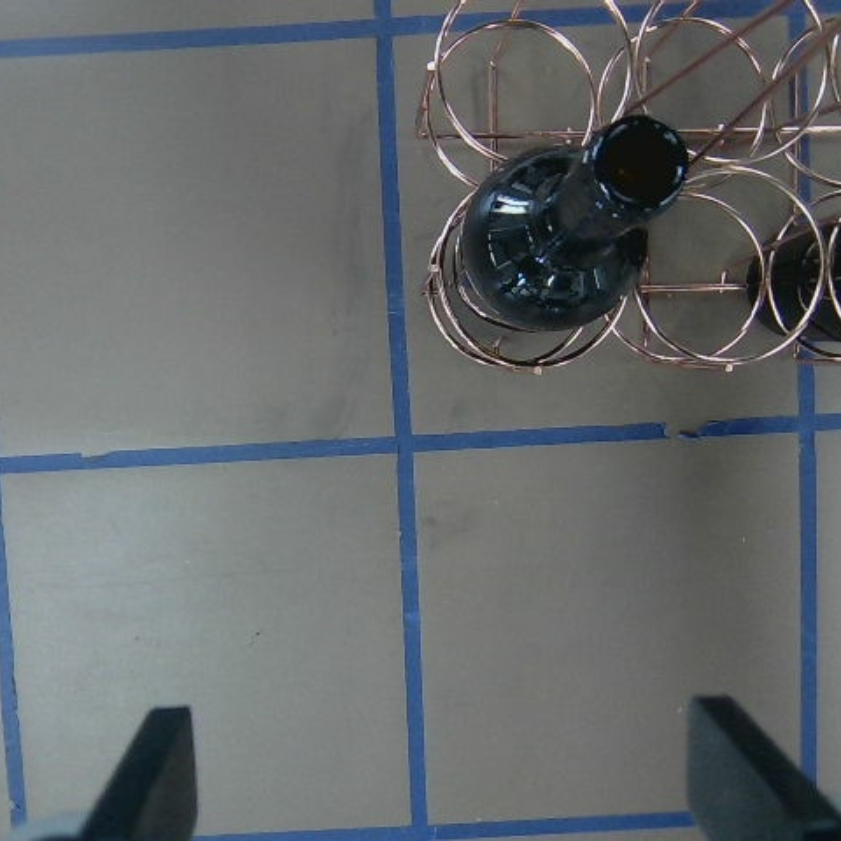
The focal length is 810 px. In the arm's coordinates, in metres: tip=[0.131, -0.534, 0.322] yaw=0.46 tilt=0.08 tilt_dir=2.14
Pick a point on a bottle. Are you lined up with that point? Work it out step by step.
Bottle: pixel (552, 235)
Spot straight below the gripper: (403, 512)
Error right in the image ≈ 0.049 m
Error up in the image ≈ 0.120 m
Image right, in the arm's axes = (cos(yaw), sin(yaw)) = (cos(0.46), sin(0.46)) = (0.896, 0.444)
Image up, in the arm's axes = (-sin(yaw), cos(yaw)) = (-0.444, 0.896)
Move = error right · image right + error up · image up = 0.049 · (0.896, 0.444) + 0.120 · (-0.444, 0.896) = (-0.009, 0.129) m
New position = tip + move = (0.131, -0.534) + (-0.009, 0.129) = (0.122, -0.405) m
Distance to move = √((-0.009)² + 0.129²) = 0.129 m
Lined up (within 0.02 m)? 0.129 ≥ 0.02, so no
